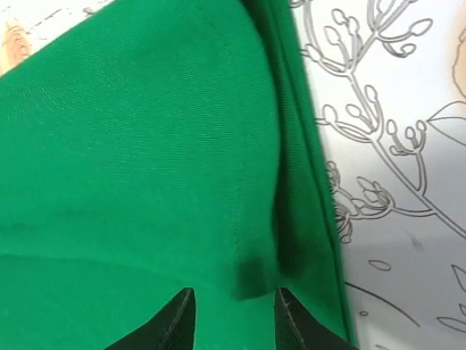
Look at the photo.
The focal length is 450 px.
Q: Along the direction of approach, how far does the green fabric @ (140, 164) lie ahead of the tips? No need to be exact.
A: 7 centimeters
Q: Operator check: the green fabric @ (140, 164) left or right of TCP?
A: left
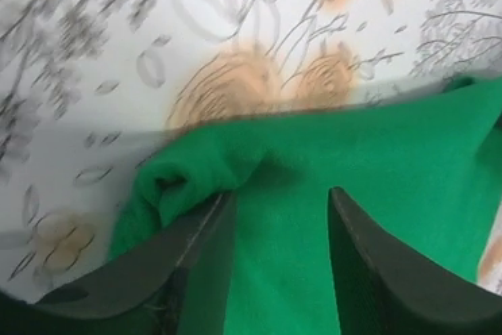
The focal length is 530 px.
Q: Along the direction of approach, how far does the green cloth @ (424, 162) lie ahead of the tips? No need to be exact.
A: 4 centimeters
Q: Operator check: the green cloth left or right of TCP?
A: right
